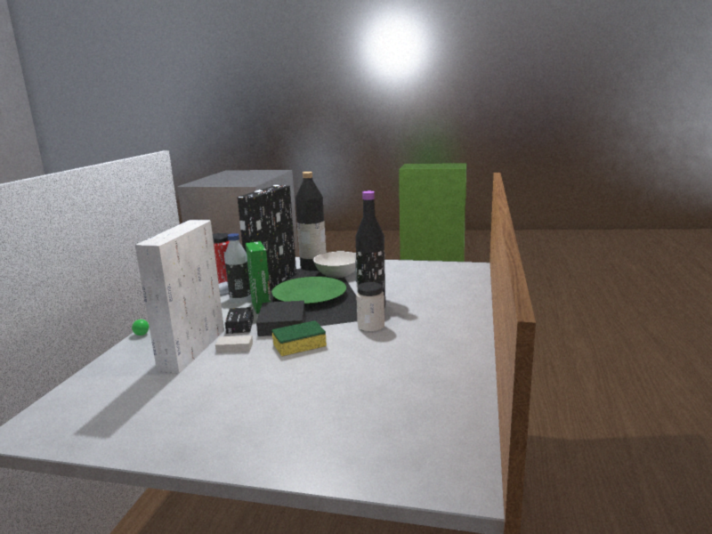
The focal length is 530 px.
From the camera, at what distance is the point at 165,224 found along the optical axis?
73.44 inches

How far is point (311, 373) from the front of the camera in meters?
1.097

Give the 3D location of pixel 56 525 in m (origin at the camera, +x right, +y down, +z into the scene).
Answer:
(-0.796, 0.687, 1.416)

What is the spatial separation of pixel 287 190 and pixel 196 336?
1.974ft

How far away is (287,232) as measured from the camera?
5.380 feet

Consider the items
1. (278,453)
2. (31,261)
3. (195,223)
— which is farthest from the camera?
(31,261)

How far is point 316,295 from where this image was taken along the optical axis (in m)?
1.506

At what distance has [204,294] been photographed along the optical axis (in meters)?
1.206

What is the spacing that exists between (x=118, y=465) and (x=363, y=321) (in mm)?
605

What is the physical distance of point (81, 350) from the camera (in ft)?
4.873

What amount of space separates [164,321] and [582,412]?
5.696ft

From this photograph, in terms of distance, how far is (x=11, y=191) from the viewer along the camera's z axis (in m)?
1.244

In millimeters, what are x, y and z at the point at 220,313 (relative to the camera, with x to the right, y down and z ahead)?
(-327, 113, 1285)

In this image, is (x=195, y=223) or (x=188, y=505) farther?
(x=188, y=505)

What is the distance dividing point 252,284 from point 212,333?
0.200 meters

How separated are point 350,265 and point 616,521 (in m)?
1.109

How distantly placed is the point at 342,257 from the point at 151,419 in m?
0.889

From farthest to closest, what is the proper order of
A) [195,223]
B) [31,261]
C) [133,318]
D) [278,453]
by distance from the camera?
[133,318]
[31,261]
[195,223]
[278,453]

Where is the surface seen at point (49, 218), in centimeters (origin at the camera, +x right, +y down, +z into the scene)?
(-78.1, -12.4, 135.8)

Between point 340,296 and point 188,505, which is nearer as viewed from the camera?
point 340,296

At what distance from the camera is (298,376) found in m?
1.085

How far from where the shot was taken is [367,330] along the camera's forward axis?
1.266 m

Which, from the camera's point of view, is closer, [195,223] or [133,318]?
[195,223]
